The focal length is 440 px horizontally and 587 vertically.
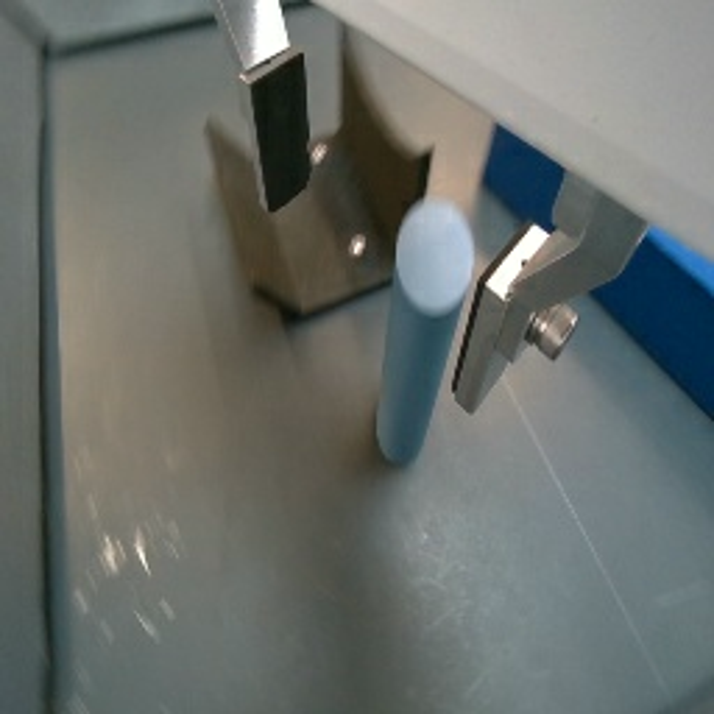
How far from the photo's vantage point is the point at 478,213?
1.032 ft

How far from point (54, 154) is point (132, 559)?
258 mm

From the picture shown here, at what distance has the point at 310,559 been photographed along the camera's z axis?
21.1 cm

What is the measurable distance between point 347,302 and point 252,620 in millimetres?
147

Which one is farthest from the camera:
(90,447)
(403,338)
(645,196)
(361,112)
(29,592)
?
(361,112)

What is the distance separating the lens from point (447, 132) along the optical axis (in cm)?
35.4

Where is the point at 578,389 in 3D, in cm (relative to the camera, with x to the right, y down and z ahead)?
(13.5, 1.4, 25.4)

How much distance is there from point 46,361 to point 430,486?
0.752ft

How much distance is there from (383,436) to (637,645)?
0.446ft

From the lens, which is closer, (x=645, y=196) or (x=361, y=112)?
(x=645, y=196)

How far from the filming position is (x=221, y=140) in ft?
0.957

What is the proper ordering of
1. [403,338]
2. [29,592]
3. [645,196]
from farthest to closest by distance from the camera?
[29,592] > [403,338] > [645,196]

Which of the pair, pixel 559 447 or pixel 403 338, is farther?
pixel 559 447

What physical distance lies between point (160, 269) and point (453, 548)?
8.74 inches

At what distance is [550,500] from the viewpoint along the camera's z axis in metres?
0.226

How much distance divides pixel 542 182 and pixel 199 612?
0.275 m

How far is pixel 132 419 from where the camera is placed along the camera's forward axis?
0.240m

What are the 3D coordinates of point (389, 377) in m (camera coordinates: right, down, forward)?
(0.017, 0.007, 0.190)

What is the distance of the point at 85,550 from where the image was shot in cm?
21.0

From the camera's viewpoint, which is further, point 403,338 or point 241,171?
point 241,171

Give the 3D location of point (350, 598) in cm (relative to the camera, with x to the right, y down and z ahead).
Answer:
(0.1, 8.5, 20.4)

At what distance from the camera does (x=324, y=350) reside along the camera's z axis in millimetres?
262

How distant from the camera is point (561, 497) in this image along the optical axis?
22.6cm
